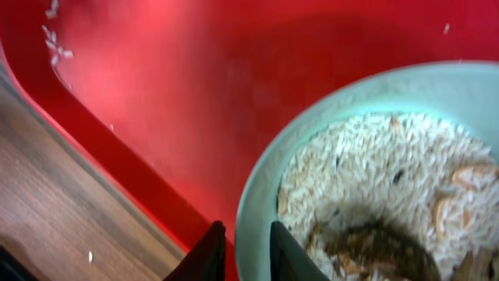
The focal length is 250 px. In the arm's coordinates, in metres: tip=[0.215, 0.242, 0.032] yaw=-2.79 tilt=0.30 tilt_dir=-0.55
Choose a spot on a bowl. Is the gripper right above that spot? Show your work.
Bowl: pixel (449, 90)
Spot straight below the gripper: (252, 216)
Offset right in the image ≈ 0.070 m
Offset up in the image ≈ 0.052 m
Image right, in the arm's axes = (cos(yaw), sin(yaw)) = (cos(-2.79), sin(-2.79)) = (-0.939, -0.344)
Image up, in the arm's axes = (-sin(yaw), cos(yaw)) = (0.344, -0.939)
Move = offset right · image right + offset up · image up = 0.070 · (-0.939, -0.344) + 0.052 · (0.344, -0.939) = (-0.048, -0.073) m
Target = tip + move = (0.215, 0.242) + (-0.048, -0.073) = (0.167, 0.169) m
Distance to move = √((-0.048)² + (-0.073)²) = 0.087 m
Lined up (within 0.02 m)? 0.087 ≥ 0.02, so no
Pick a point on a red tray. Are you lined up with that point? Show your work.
Red tray: pixel (192, 74)
Spot straight below the gripper: (252, 216)
Offset right in the image ≈ -0.036 m
Offset up in the image ≈ 0.060 m
Image right, in the arm's axes = (cos(yaw), sin(yaw)) = (cos(-2.79), sin(-2.79)) = (-0.939, -0.344)
Image up, in the arm's axes = (-sin(yaw), cos(yaw)) = (0.344, -0.939)
Move = offset right · image right + offset up · image up = -0.036 · (-0.939, -0.344) + 0.060 · (0.344, -0.939) = (0.054, -0.044) m
Target = tip + move = (0.215, 0.242) + (0.054, -0.044) = (0.269, 0.198) m
Distance to move = √(0.054² + (-0.044)²) = 0.070 m
Lined up (within 0.02 m)? 0.070 ≥ 0.02, so no
